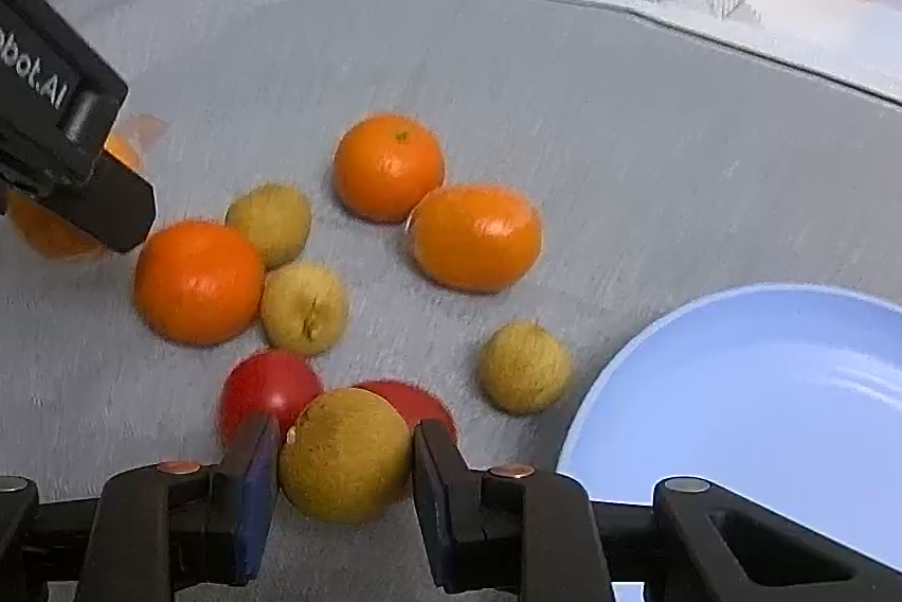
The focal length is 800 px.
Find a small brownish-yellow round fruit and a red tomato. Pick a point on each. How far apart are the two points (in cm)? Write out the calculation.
Small brownish-yellow round fruit: pixel (345, 454), depth: about 14.0 cm
Red tomato: pixel (275, 382), depth: about 20.4 cm
Gap in the image plane: about 1.8 cm
Depth gap = 20.4 - 14.0 = 6.4 cm
Straight-line distance = sqrt(gap in the image plane^2 + depth gap^2) = sqrt(1.8^2 + 6.4^2) = 6.6 cm
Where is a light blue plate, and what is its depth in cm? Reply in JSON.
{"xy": [828, 406], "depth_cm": 22.2}
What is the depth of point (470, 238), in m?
0.252
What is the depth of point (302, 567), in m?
0.193
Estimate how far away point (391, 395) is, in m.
0.204
